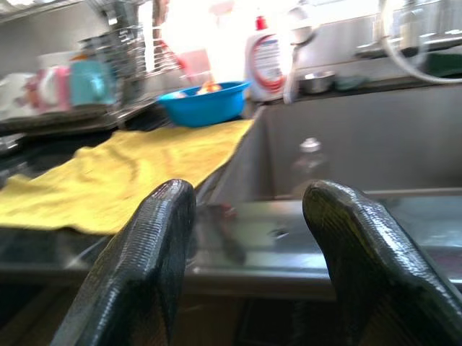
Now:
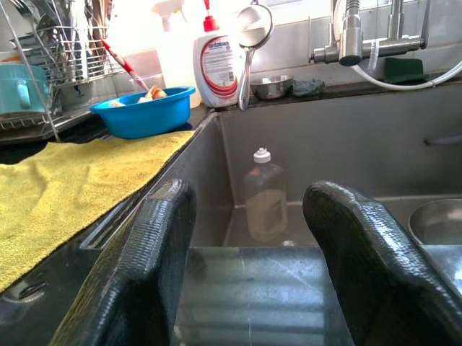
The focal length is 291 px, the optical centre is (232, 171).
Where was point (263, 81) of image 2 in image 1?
[307, 77]
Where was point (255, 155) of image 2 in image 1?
[302, 145]
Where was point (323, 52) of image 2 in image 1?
[367, 48]
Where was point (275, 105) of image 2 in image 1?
[320, 99]
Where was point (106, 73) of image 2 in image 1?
[163, 69]
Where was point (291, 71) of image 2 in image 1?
[334, 68]
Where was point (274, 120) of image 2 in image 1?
[318, 113]
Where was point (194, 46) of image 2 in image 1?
[246, 44]
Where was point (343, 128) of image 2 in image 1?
[386, 121]
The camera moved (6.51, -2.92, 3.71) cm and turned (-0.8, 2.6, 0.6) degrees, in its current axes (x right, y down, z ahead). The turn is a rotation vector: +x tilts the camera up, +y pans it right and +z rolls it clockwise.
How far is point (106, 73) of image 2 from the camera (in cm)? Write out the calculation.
Match in image 1: (163, 69)
Lens distortion: small
With the camera's turn undone = (163, 69) rotated by (0.8, -2.6, -0.6) degrees = (147, 64)
Disparity in x = 147 - 106 = 41 px
Pixels from centre = 147 - 232 = -85 px
Depth = (focal length · move right - pixels from centre · move ahead) / disparity = (291 · 6.51 - (-85) · 3.71) / 41 = (1894.41 - (-315.35)) / 41 = 2209.76 / 41 = 53.9 cm
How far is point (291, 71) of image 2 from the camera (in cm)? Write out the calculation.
Match in image 1: (334, 68)
Lens distortion: small
With the camera's turn undone = (334, 68) rotated by (0.8, -2.6, -0.6) degrees = (319, 64)
Disparity in x = 319 - 291 = 28 px
Pixels from centre = 319 - 232 = 87 px
Depth = (focal length · move right - pixels from centre · move ahead) / disparity = (291 · 6.51 - 87 · 3.71) / 28 = (1894.41 - 322.77) / 28 = 1571.64 / 28 = 56.1 cm
